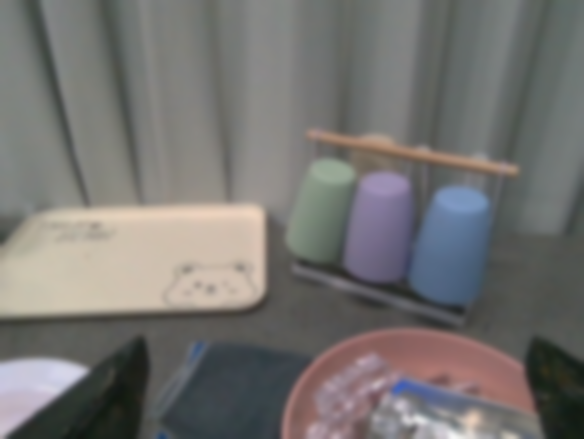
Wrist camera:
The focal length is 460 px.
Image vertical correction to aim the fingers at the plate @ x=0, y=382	Down.
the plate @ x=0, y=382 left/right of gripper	Left.
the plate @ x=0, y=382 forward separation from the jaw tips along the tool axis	8.9 in.
